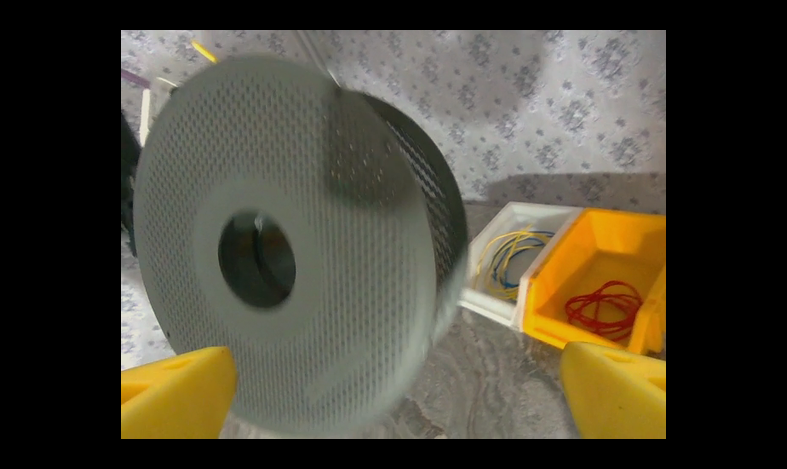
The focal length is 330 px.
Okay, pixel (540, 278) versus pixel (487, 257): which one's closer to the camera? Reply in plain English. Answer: That's pixel (540, 278).
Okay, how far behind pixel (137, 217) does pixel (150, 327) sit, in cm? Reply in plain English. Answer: 49 cm farther.
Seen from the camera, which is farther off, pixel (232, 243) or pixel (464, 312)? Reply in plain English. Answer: Pixel (464, 312) sits farther back.
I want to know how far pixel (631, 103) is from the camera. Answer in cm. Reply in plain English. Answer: That's 41 cm.
